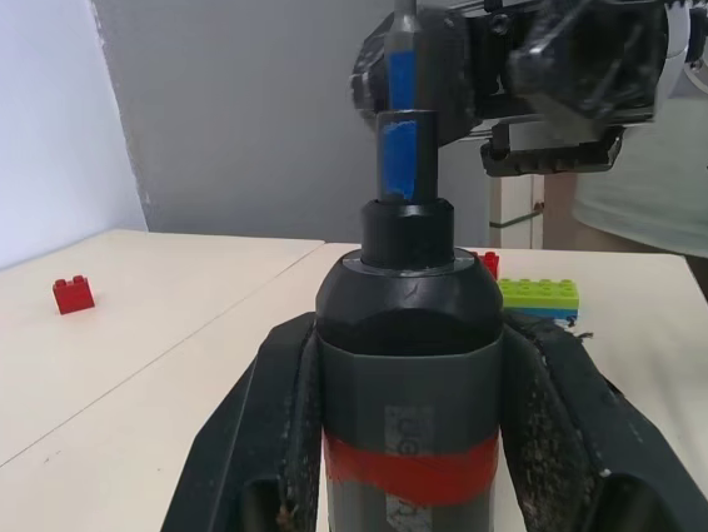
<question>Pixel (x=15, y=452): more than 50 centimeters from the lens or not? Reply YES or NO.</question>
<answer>NO</answer>
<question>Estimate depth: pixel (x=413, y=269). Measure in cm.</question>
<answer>8.0 centimeters</answer>
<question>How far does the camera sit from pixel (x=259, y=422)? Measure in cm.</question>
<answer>6.5 centimeters</answer>
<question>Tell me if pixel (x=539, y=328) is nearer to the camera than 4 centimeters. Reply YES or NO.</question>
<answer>NO</answer>
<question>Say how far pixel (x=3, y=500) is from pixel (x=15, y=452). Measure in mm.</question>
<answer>40 millimeters</answer>
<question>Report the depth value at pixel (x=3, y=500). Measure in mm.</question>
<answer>258 millimeters</answer>
